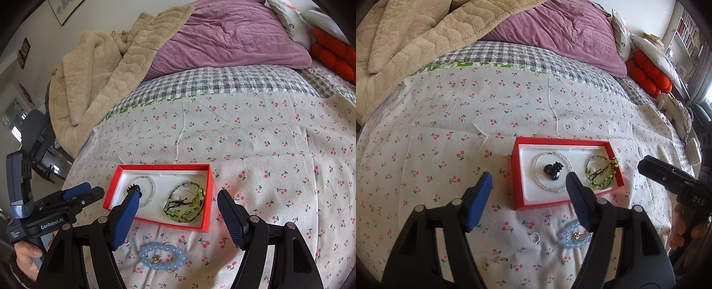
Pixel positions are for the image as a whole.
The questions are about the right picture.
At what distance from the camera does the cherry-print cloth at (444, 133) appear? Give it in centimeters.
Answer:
21.2 centimeters.
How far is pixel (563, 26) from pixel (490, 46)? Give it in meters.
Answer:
0.345 meters.
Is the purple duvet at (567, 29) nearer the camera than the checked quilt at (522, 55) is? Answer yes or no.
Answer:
No.
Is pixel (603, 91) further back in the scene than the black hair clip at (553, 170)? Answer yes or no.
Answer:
Yes.
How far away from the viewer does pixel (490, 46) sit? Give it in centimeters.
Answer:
35.9 centimeters.
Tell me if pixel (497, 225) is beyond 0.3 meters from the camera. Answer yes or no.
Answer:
No.
